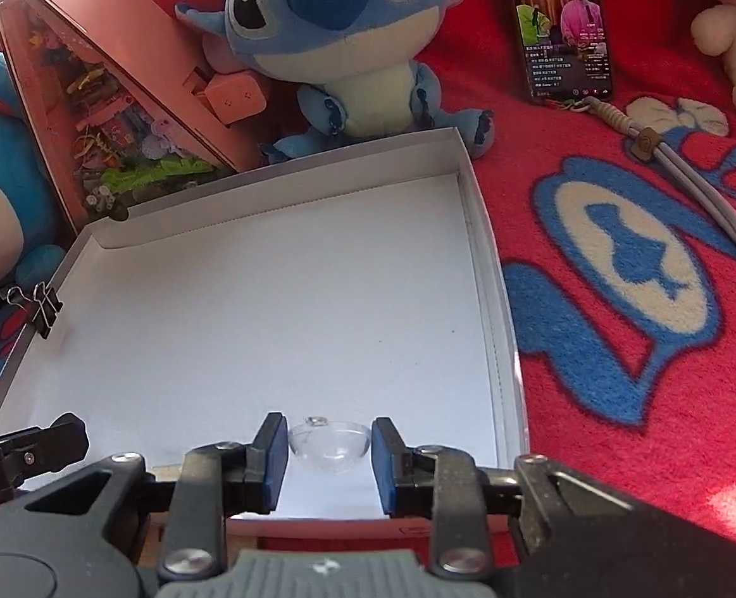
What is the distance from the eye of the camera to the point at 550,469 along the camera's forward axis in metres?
0.085

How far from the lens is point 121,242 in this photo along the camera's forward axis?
344 millimetres

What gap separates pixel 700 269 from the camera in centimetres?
20.1

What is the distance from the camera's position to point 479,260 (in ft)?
0.779

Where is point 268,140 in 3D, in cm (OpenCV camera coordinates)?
(-7.4, -12.0, 33.8)

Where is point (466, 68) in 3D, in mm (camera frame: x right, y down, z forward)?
(84, -189, 349)

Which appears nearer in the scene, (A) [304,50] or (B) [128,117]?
(A) [304,50]

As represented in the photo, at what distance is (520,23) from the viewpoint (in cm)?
31.4

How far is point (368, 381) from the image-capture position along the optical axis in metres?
0.213

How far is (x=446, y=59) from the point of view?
0.350 meters

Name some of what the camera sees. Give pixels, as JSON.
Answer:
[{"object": "clear dome", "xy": [331, 445]}]

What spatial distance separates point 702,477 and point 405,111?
0.266 m

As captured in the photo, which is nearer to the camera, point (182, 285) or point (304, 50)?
point (304, 50)

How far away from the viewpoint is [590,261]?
0.223m

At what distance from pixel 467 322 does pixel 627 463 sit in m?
0.099

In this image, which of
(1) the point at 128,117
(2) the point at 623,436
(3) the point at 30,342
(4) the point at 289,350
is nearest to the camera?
(2) the point at 623,436

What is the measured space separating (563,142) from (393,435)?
26.5 centimetres

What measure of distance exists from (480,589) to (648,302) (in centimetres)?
19.6
